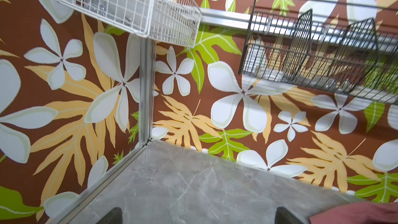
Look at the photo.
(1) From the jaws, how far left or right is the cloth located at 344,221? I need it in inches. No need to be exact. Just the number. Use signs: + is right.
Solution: +13
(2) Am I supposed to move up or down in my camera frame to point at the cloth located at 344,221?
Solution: down
